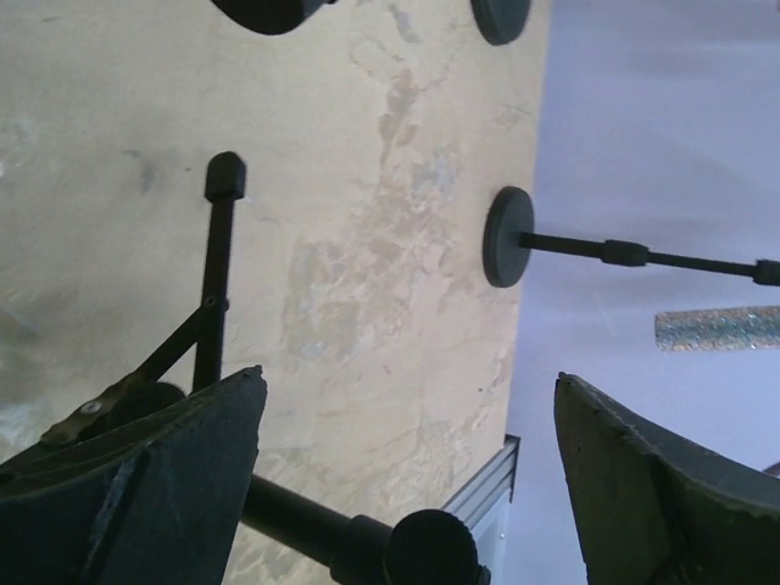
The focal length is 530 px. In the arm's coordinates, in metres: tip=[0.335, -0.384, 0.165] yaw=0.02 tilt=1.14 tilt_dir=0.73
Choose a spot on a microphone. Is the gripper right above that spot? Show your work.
Microphone: pixel (755, 328)
Spot straight below the gripper: (113, 312)
Offset right in the picture ~ 0.411 m
Offset up in the picture ~ -0.065 m
Picture right, in the arm's axes = (cos(yaw), sin(yaw)) = (cos(0.02), sin(0.02)) = (1.000, 0.020)
Picture up, in the arm's axes = (-sin(yaw), cos(yaw)) = (-0.020, 1.000)
Move = offset right * picture right + offset up * picture up = 0.411 * (1.000, 0.020) + (-0.065) * (-0.020, 1.000) = (0.412, -0.057) m
New position = tip + move = (0.335, -0.384) + (0.412, -0.057) = (0.747, -0.441) m
Distance to move = sqrt(0.412**2 + (-0.057)**2) = 0.416 m
Lined up (within 0.02 m)? 0.416 >= 0.02, so no
